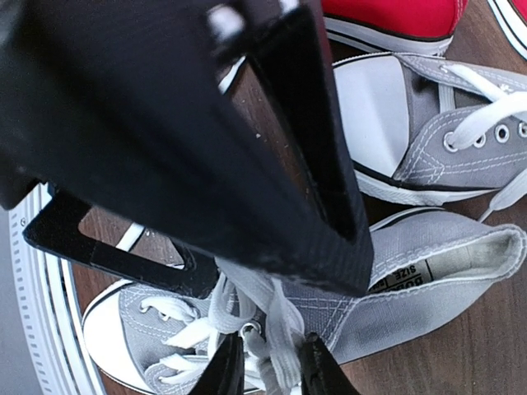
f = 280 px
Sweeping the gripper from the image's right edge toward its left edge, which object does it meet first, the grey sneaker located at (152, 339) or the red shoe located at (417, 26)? the red shoe
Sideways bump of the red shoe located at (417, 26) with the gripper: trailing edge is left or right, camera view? left
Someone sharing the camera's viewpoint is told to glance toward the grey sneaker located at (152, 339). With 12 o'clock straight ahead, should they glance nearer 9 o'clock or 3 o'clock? 9 o'clock
